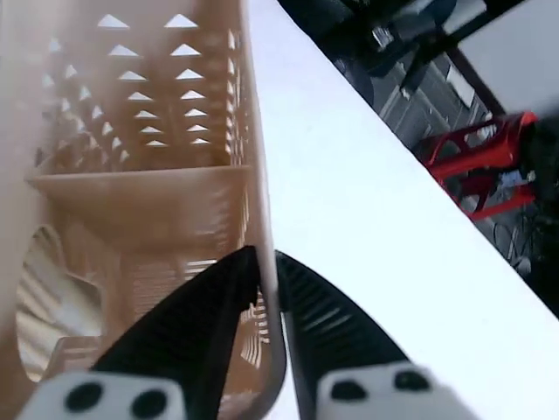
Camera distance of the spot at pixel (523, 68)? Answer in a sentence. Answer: The estimated depth of the spot at pixel (523, 68) from the camera is 158.4 centimetres.
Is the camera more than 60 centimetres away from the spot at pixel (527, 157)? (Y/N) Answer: Y
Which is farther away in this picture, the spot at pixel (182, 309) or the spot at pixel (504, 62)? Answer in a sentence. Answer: Of the pair the spot at pixel (182, 309) and the spot at pixel (504, 62), the one farther out is the spot at pixel (504, 62).
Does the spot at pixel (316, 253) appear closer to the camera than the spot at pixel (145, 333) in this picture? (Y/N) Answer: N
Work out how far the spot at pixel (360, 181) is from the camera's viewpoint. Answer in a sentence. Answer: From the viewpoint of this photo, the spot at pixel (360, 181) is 38.7 centimetres away.
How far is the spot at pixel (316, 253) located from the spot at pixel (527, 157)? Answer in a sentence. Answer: The straight-line distance between the spot at pixel (316, 253) and the spot at pixel (527, 157) is 110.0 centimetres.
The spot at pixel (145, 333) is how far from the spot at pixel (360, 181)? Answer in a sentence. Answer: Measured point to point, the spot at pixel (360, 181) and the spot at pixel (145, 333) are 31.9 centimetres apart.
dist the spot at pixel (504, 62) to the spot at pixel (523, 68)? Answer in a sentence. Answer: The vector from the spot at pixel (504, 62) to the spot at pixel (523, 68) has a length of 7.5 centimetres.
